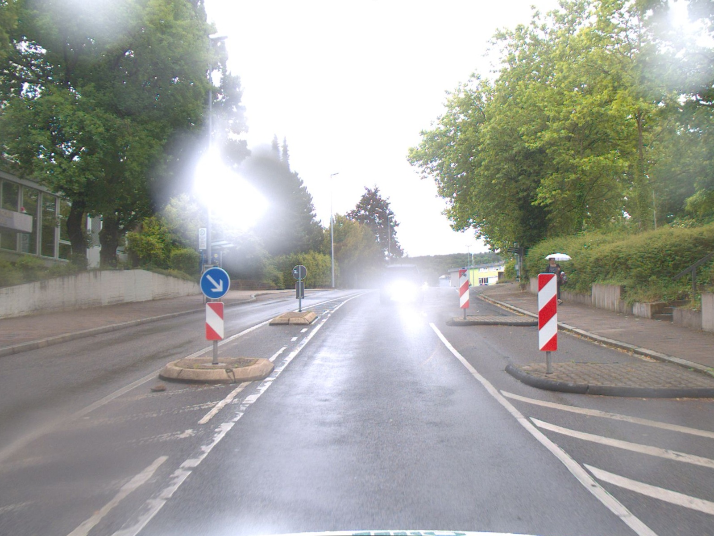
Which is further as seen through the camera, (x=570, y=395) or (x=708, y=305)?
(x=708, y=305)

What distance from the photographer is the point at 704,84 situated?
1593cm

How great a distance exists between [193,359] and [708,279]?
13.9 metres

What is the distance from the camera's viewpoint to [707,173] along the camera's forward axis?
13.9 metres

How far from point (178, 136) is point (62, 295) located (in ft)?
21.0

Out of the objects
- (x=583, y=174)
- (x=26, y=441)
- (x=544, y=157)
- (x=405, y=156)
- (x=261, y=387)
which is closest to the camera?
(x=26, y=441)

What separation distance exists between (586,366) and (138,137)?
60.5ft

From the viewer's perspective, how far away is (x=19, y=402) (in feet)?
27.1

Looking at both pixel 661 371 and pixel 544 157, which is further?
pixel 544 157

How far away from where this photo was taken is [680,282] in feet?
60.9

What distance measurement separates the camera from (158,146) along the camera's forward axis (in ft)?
78.5

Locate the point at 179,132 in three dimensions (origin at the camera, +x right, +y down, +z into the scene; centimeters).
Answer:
(-618, -448, 2516)

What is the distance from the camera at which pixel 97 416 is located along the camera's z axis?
24.2 ft

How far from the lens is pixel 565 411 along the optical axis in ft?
25.3

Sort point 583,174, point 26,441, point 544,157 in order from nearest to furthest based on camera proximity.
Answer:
point 26,441, point 583,174, point 544,157

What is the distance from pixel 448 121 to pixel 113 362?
30765 millimetres

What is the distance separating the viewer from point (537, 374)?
31.6ft

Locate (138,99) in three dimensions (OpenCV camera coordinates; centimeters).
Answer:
(-735, -540, 2436)

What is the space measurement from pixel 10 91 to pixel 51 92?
135 inches

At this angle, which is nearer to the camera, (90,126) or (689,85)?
(689,85)

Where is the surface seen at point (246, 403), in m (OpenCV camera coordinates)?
(-1.24, 1.45, 8.12)

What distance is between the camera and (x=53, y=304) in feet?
74.3

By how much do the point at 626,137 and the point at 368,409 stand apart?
26.9 meters
